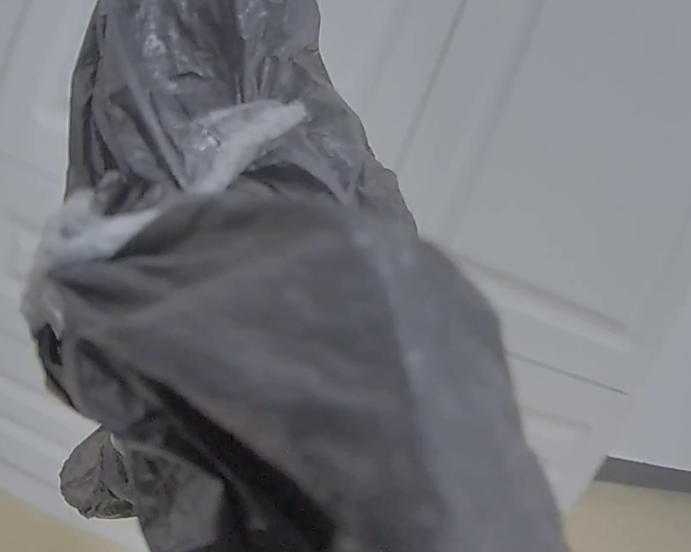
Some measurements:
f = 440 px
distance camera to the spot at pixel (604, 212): 0.426 m.
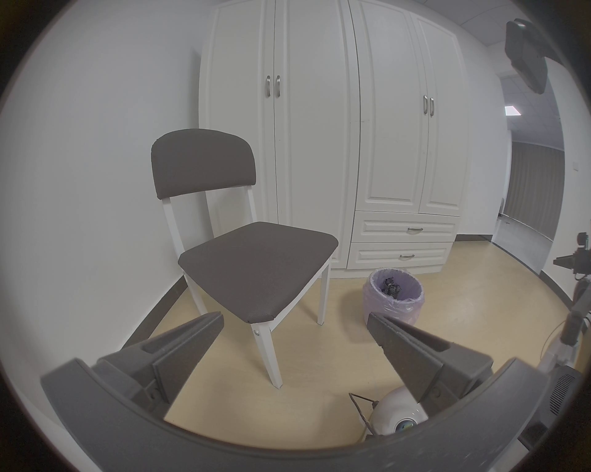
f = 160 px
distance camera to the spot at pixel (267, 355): 0.304 m.
